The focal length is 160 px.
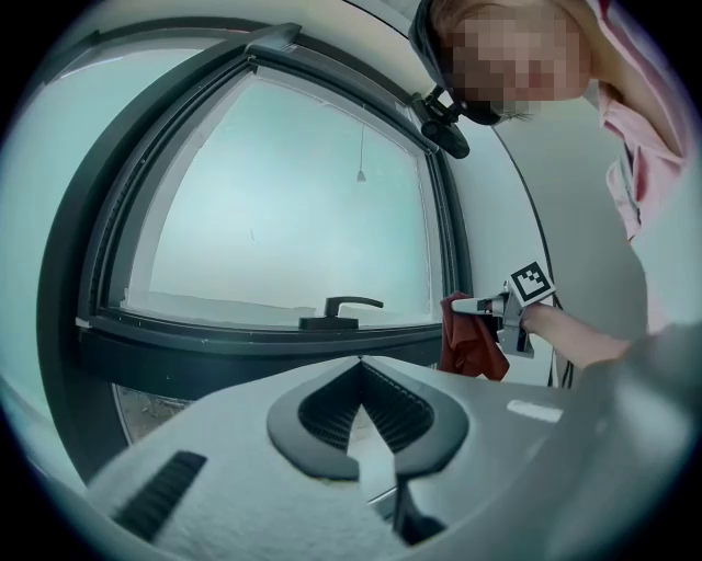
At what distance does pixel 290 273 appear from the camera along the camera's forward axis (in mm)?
312

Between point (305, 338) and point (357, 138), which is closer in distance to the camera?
point (305, 338)

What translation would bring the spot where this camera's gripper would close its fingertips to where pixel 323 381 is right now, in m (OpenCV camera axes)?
(-0.024, 0.000, -0.035)

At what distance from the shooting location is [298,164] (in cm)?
34.8

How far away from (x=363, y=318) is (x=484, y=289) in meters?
0.435

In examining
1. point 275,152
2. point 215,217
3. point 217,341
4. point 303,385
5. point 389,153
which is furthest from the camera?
point 389,153

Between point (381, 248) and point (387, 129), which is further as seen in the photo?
point (387, 129)

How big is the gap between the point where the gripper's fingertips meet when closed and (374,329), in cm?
24.0

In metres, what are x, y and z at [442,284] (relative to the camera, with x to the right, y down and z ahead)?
(0.298, 0.024, 0.523)

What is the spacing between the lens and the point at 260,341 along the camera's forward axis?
210 mm

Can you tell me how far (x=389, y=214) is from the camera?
493 mm

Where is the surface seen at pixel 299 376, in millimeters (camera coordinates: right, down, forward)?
(-29, 53, 79)

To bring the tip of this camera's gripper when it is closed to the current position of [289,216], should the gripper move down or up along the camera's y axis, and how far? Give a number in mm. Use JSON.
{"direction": "up", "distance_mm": 181}

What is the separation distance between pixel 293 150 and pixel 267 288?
34.5 cm

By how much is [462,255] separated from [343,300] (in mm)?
457

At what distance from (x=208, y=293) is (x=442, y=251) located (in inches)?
25.48

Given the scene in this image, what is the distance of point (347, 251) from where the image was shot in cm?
39.0

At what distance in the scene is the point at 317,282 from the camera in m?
0.339

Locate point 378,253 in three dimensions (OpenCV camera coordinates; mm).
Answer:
(67, -64, 445)

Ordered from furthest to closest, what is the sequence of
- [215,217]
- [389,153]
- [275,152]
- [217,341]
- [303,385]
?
[389,153], [275,152], [215,217], [217,341], [303,385]

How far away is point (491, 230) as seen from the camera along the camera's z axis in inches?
18.80

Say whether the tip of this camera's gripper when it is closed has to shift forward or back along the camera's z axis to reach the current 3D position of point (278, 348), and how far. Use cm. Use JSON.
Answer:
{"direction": "forward", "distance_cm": 9.7}

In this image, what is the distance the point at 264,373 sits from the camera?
20.4 cm

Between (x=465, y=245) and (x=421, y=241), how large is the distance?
16.3cm

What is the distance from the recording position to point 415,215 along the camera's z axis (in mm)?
571

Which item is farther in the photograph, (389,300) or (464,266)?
(464,266)

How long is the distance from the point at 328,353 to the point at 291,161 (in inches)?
16.76
